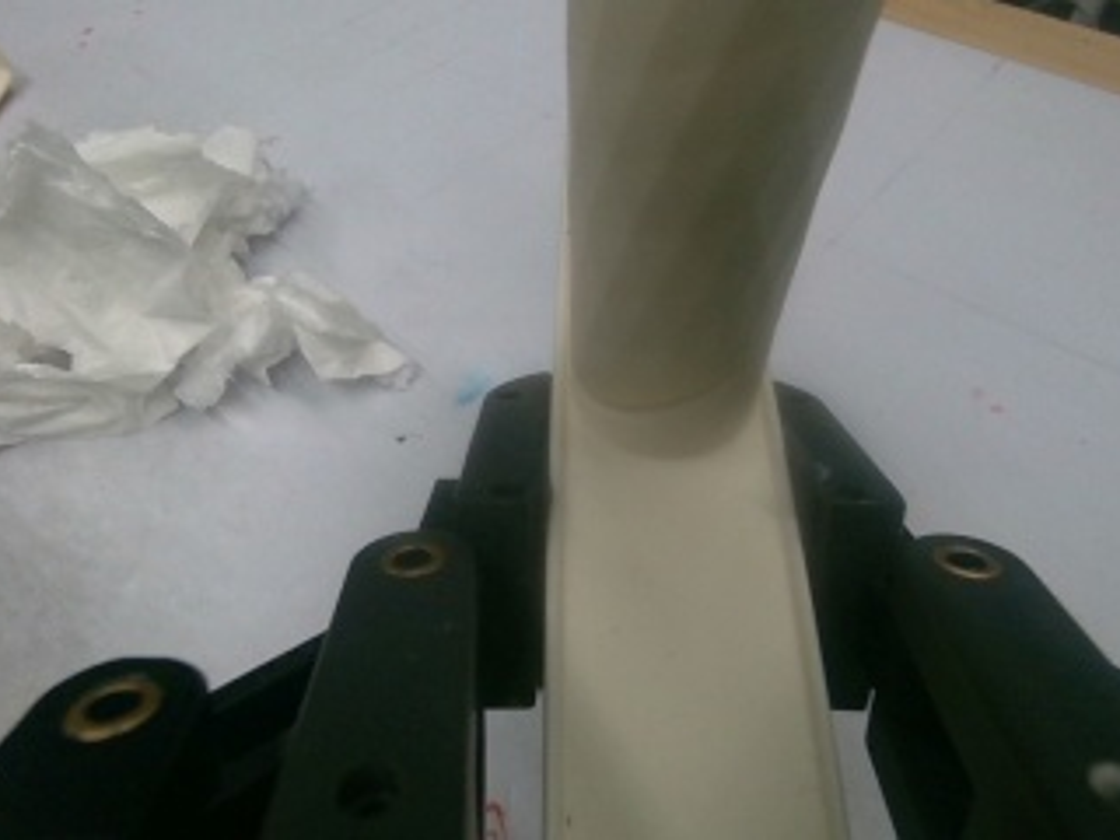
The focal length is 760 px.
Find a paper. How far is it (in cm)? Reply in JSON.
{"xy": [57, 267], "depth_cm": 18.5}
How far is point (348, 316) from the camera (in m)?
0.199
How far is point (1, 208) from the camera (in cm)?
17.7
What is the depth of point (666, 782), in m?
0.066
